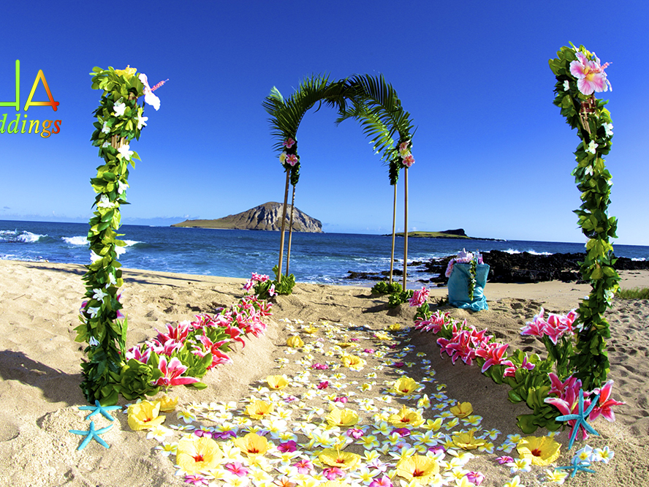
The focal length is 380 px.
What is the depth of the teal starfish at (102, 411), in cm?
262.3
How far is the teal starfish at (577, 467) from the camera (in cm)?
229.7
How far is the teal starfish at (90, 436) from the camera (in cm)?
237.1
